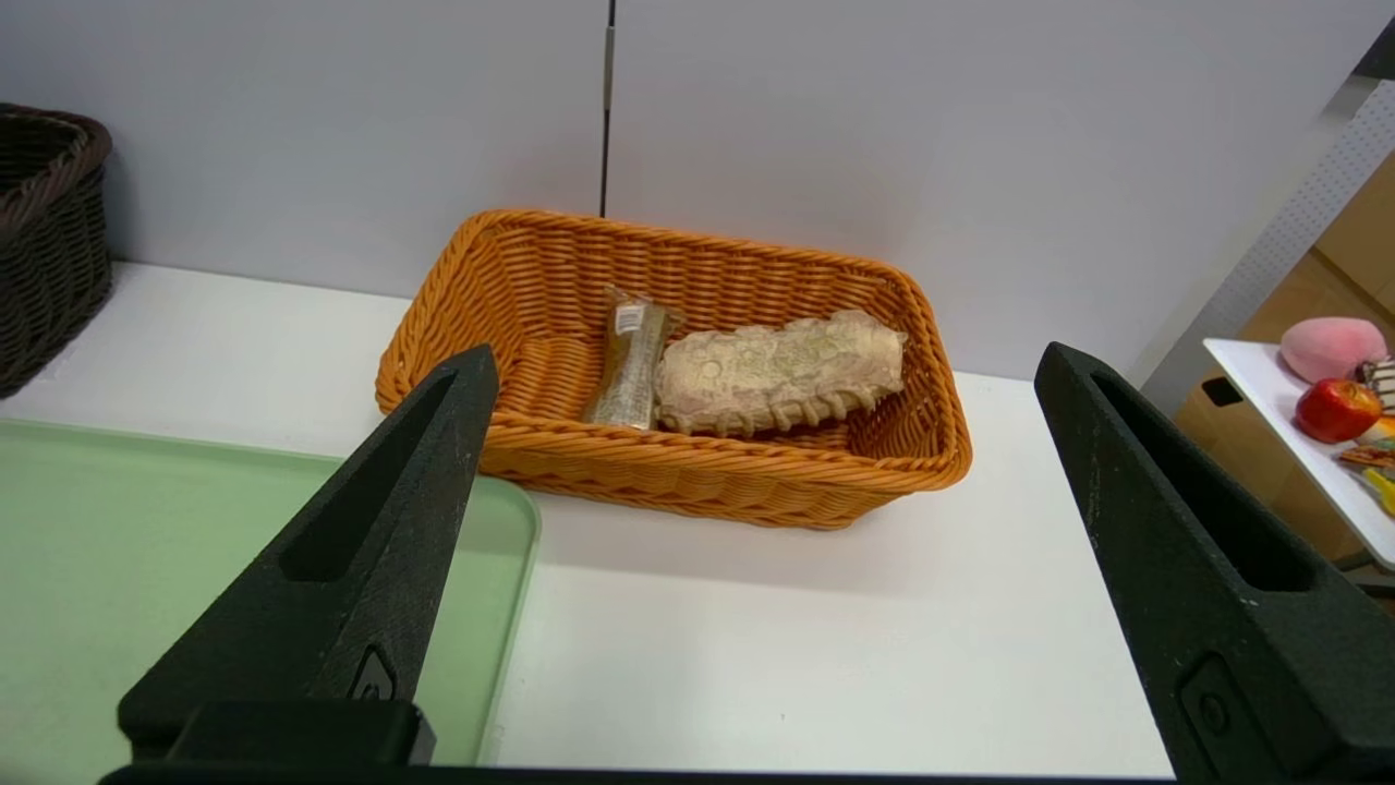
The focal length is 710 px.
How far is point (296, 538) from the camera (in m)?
0.08
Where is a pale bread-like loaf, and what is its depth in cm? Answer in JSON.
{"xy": [778, 371], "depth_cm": 41.6}
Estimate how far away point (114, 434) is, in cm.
38.6
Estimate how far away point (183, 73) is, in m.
0.41
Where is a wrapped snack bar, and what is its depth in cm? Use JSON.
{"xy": [629, 365], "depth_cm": 41.4}
